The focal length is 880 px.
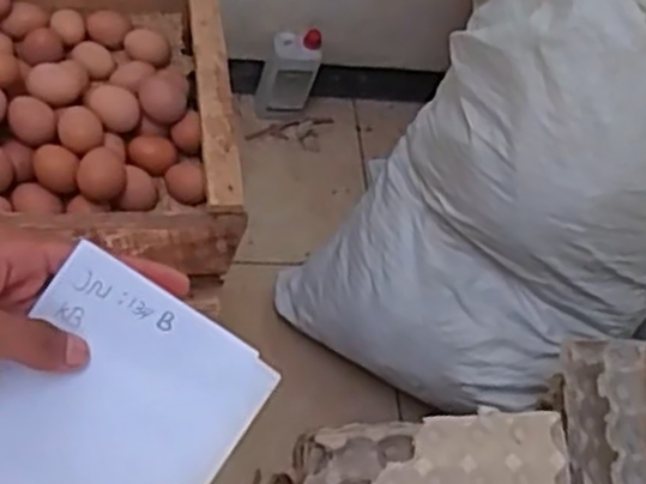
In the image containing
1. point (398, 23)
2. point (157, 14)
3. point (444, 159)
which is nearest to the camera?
point (157, 14)

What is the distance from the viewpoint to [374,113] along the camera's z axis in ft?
6.187

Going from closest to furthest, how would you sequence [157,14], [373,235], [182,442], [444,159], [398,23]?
1. [182,442]
2. [157,14]
3. [444,159]
4. [373,235]
5. [398,23]

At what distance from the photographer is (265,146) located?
174.3 cm

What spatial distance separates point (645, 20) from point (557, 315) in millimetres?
493

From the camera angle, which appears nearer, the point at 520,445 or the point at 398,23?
the point at 520,445

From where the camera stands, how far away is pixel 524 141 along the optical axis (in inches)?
44.17

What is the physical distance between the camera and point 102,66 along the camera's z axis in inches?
36.77

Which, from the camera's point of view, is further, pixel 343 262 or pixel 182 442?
pixel 343 262

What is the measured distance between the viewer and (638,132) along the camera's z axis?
3.439 feet

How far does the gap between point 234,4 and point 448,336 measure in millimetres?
703

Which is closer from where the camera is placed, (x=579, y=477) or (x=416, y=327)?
(x=579, y=477)

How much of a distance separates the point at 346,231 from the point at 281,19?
1.447ft

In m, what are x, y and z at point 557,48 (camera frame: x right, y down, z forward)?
(0.276, -0.227, 1.020)

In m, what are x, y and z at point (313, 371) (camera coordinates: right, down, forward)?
(-0.016, 0.216, 1.505)

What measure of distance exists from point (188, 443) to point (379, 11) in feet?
4.403

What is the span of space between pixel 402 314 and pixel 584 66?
1.644 ft

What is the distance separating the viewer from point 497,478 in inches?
39.35

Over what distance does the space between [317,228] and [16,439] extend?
4.159 feet

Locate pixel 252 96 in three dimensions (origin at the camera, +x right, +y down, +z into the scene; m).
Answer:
(-0.143, -0.294, 1.759)

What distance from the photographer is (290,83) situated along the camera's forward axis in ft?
5.642

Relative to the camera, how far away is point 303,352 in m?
1.524

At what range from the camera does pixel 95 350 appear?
410mm
